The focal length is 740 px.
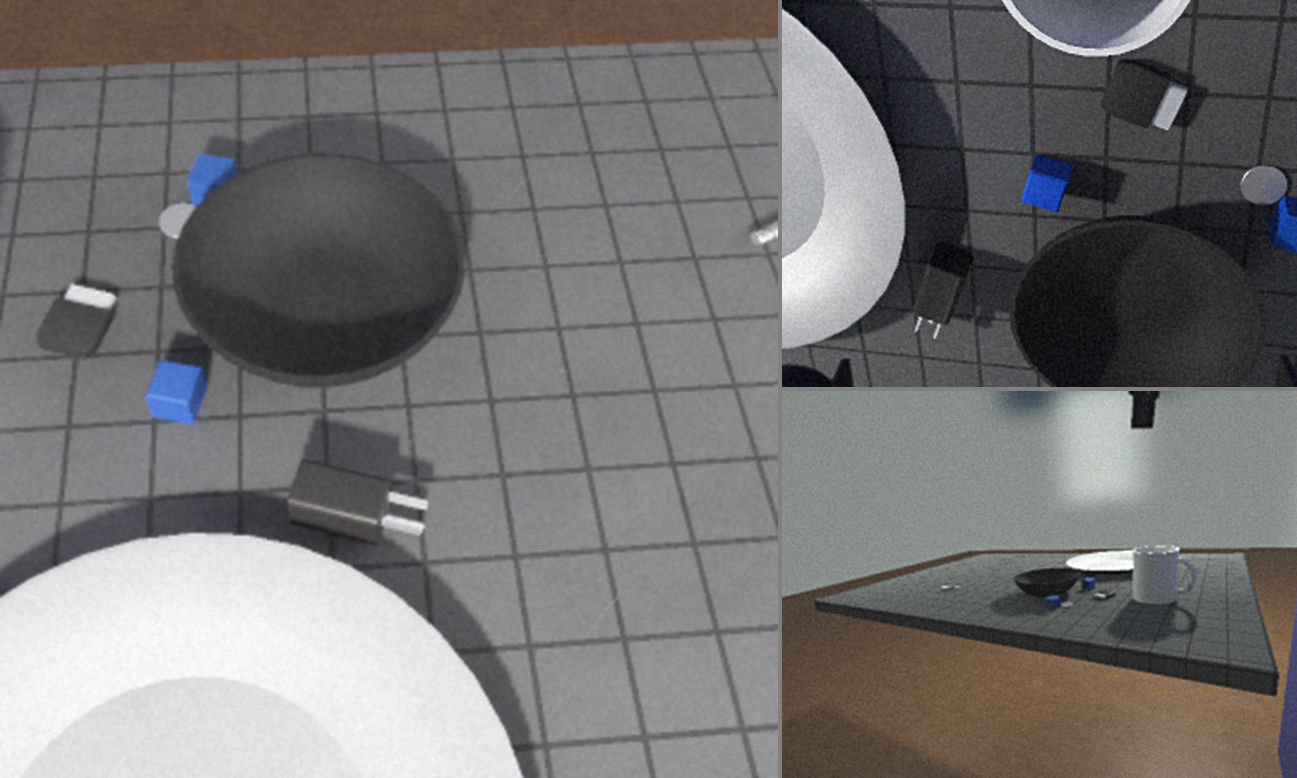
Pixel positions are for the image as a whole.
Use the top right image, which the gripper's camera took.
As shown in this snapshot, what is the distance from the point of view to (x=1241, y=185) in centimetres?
40.4

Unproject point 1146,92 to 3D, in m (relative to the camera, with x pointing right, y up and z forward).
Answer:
(0.055, 0.052, 0.378)

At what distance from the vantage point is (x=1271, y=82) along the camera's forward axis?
0.37 meters

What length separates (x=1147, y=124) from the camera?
1.269 ft

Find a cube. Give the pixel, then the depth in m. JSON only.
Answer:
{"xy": [1296, 226], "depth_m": 0.389}

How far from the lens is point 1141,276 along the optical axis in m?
0.44

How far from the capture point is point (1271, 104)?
0.38 m

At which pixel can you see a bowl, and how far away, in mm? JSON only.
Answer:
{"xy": [1137, 318], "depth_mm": 461}

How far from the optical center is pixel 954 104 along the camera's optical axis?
41.0 cm

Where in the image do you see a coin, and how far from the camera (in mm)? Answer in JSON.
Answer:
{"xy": [1264, 184], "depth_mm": 401}

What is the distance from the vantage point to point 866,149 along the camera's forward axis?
1.360ft

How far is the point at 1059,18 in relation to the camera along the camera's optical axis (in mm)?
306

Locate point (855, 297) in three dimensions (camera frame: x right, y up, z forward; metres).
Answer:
(-0.117, -0.066, 0.470)

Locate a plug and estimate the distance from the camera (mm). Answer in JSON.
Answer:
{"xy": [1142, 95], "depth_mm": 379}

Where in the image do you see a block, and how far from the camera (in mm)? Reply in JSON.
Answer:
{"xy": [1047, 182], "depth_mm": 401}
